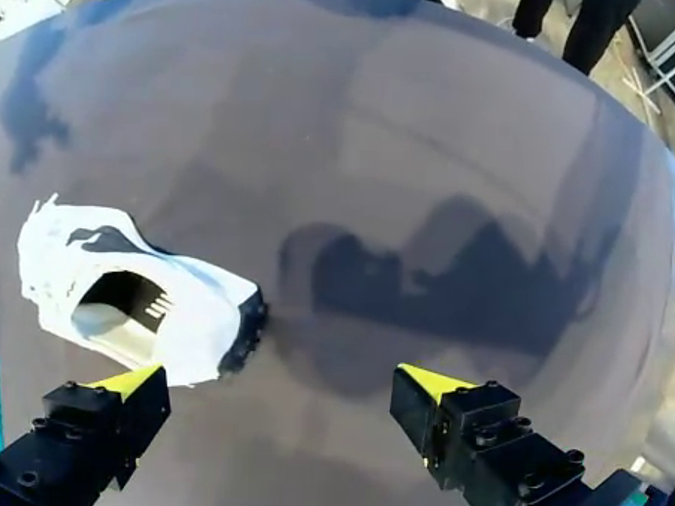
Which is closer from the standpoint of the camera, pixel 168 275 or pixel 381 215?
pixel 168 275

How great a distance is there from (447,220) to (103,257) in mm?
270

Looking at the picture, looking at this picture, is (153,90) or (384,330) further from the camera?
(153,90)

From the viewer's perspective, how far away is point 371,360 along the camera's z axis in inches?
9.88

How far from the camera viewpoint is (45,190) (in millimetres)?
268

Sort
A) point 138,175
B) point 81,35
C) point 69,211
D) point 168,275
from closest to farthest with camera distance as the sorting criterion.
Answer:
1. point 168,275
2. point 69,211
3. point 138,175
4. point 81,35

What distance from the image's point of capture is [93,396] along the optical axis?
0.056m

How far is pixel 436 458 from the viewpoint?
78 millimetres

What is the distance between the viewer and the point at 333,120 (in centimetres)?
26.7

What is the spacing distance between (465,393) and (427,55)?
31.4 centimetres

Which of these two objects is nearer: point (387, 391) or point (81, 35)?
point (387, 391)

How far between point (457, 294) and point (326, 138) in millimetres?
176

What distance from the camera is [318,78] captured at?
0.891 feet

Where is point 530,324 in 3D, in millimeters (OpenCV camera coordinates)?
(184, 65, 251)

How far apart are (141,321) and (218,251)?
0.304 feet

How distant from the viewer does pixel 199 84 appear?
0.273 metres

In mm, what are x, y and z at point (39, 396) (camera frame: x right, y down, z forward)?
(-389, 202, 248)

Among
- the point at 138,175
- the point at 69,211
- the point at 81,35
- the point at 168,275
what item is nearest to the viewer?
the point at 168,275

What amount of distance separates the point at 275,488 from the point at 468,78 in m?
0.450

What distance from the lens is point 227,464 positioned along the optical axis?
0.243m

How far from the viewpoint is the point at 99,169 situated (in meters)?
0.268

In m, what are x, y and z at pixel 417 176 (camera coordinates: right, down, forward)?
(0.071, -0.065, 0.263)

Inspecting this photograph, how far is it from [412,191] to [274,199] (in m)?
0.119
